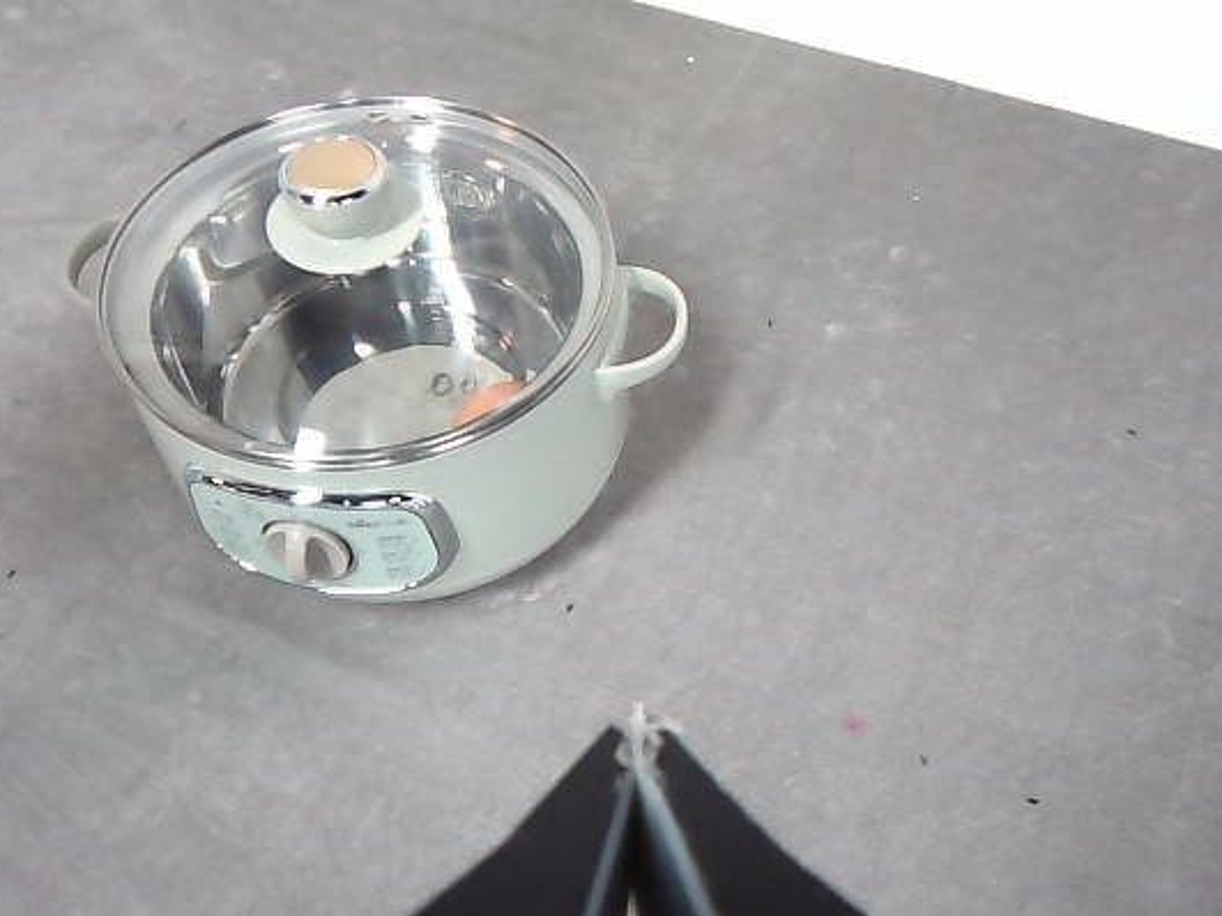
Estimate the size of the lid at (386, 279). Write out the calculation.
Physical size ~ 23.7 cm
Endpoints: (102, 317), (611, 250)
Size in pixels = sqrt((611 - 102)**2 + (317 - 250)**2) = 513 px
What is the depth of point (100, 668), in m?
0.53
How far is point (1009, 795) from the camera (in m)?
0.50
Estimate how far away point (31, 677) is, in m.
0.53
